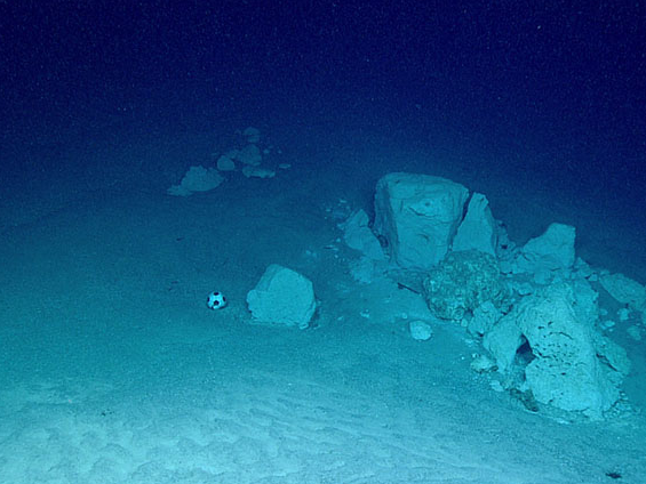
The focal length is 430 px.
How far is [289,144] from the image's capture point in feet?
35.0

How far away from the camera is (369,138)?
1144cm

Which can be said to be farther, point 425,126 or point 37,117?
point 425,126

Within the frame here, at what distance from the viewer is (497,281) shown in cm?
559

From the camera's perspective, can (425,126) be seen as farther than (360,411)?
Yes

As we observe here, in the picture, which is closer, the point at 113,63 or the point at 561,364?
the point at 561,364

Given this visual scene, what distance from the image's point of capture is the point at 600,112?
15.4 m

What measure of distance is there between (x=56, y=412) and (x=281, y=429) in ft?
6.42

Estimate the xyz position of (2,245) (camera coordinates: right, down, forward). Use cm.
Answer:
(-471, 6, 664)

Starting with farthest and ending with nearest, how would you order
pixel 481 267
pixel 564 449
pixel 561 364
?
1. pixel 481 267
2. pixel 561 364
3. pixel 564 449

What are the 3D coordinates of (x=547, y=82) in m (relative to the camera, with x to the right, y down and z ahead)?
(9.97, -7.08, 18.84)

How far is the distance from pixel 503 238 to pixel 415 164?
3.68m

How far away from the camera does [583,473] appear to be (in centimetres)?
334

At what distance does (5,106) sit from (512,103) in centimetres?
1653

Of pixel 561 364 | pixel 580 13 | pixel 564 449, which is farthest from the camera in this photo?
pixel 580 13

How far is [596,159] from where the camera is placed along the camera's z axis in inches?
454

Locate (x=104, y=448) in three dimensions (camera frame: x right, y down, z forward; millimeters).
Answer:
(-1677, 1593, 3413)

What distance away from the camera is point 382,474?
126 inches

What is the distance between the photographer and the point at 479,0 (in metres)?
24.8

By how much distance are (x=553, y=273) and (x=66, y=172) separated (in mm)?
8954

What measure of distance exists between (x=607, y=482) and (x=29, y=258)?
7.30 m

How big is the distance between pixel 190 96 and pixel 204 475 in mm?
11391

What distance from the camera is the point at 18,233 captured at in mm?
6929
